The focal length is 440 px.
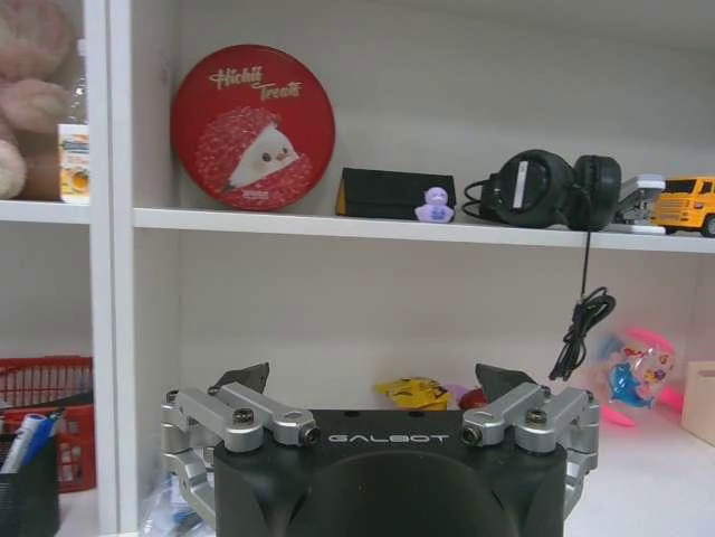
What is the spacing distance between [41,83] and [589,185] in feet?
2.178

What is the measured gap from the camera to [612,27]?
0.689 m

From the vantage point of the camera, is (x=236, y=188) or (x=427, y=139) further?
(x=427, y=139)

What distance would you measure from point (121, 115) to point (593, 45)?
741 mm

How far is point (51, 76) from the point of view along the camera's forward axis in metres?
0.553

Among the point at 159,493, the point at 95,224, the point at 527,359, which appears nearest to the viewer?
the point at 95,224

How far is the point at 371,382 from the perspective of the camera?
74.9 centimetres

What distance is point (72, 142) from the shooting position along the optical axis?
1.436 feet

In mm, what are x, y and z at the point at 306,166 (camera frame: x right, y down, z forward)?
(-62, -144, 599)

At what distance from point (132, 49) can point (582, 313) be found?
0.537 m

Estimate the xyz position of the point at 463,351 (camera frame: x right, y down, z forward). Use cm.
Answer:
(19.7, 14.3, 77.3)

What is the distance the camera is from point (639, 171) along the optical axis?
788 millimetres

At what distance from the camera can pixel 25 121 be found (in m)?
0.505

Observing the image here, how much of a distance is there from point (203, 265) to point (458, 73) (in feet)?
1.648

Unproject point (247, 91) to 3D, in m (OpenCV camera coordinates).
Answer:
(-0.137, -0.236, 0.572)

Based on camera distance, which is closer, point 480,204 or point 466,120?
point 480,204

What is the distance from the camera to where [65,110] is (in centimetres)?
52.0

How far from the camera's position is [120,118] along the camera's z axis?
1.323 ft

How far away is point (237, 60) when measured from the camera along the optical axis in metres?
0.565

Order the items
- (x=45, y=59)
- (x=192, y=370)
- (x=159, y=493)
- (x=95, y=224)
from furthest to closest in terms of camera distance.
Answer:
(x=192, y=370) → (x=45, y=59) → (x=159, y=493) → (x=95, y=224)

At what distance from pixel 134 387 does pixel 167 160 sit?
286 mm

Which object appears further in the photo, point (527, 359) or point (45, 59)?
point (527, 359)

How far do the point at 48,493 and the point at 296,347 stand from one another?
36.6cm
